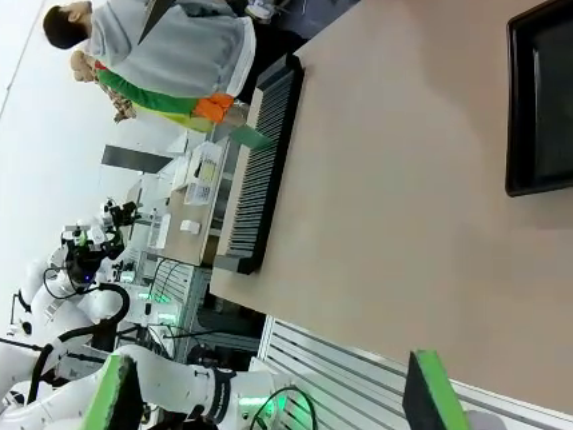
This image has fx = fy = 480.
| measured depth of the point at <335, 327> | 66 cm. |
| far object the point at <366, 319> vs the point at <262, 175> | The point at <262, 175>. |
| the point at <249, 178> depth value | 110 cm. |
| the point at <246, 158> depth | 122 cm. |
